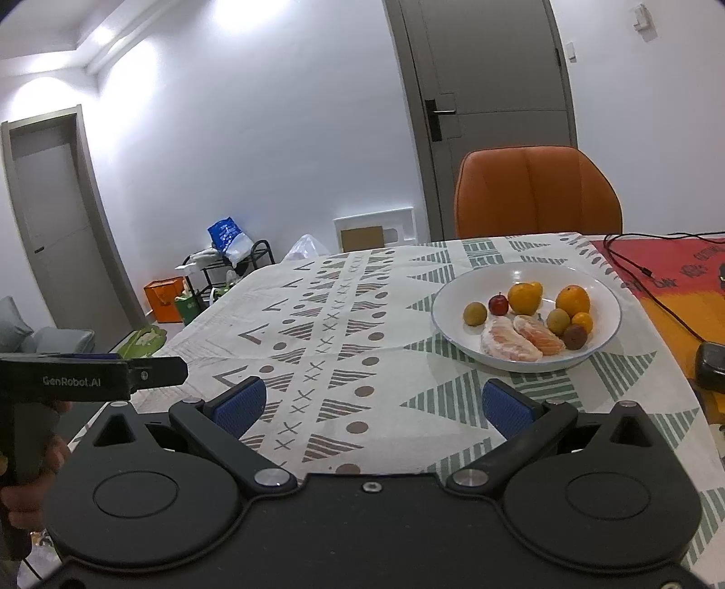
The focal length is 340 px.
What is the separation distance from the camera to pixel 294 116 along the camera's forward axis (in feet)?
5.418

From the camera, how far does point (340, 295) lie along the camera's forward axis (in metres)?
0.506

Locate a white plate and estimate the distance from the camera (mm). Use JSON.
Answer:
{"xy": [603, 290], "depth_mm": 313}

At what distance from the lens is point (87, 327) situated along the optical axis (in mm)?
1888

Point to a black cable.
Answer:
(653, 290)

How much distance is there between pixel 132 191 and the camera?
6.651 ft

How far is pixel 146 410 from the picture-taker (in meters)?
0.327

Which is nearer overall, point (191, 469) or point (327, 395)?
point (191, 469)

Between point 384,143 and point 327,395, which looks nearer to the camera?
point 327,395

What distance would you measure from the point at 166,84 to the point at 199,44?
0.365m

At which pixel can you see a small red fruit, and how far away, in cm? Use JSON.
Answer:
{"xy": [499, 303], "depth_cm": 36.6}

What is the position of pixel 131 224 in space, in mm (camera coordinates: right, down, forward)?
(-1940, -603, 2167)

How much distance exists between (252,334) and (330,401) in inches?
7.63

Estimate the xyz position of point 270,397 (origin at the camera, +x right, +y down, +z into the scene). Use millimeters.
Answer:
(-106, 101, 331)

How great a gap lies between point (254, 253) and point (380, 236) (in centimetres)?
76.0

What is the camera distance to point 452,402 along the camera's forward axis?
0.277 m

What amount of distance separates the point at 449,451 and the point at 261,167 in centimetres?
196.5

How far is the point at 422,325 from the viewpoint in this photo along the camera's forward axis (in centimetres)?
39.3

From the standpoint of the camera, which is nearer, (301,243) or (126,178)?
(301,243)

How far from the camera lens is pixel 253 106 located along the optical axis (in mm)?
1651
